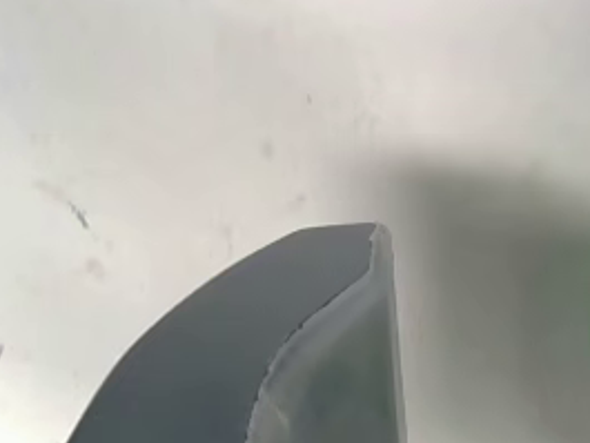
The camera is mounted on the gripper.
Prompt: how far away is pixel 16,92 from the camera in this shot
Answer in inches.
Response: 9.0 in.

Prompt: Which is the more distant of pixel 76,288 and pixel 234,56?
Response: Pixel 76,288.

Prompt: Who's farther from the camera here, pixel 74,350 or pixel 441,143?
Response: Pixel 74,350.

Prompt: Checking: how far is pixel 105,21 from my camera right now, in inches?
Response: 8.2 in.

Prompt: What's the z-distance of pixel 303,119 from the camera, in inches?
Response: 8.0 in.

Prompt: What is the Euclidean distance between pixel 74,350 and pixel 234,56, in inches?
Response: 4.7 in.

